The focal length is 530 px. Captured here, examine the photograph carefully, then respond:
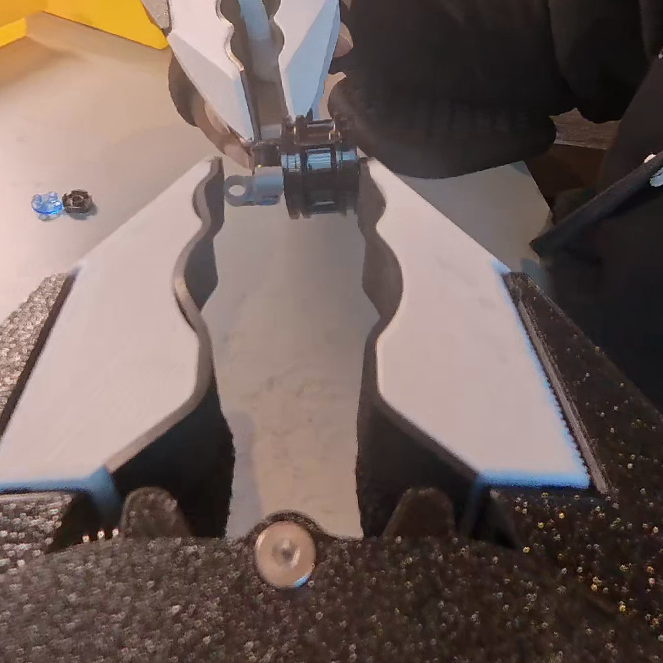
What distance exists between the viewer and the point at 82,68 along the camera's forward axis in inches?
14.10

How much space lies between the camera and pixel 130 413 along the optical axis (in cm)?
7.2

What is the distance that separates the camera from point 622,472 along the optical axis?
7.1cm

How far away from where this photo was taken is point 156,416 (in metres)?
0.07

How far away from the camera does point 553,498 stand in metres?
0.07

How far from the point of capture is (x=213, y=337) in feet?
0.83

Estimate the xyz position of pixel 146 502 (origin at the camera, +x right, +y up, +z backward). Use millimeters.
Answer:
(-21, -18, -64)

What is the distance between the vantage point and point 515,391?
78 mm

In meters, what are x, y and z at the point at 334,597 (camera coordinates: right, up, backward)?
(0.000, -0.024, -0.056)

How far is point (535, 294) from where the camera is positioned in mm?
93

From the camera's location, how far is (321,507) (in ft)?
0.73

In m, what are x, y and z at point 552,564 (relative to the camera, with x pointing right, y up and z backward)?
(0.023, -0.023, -0.063)
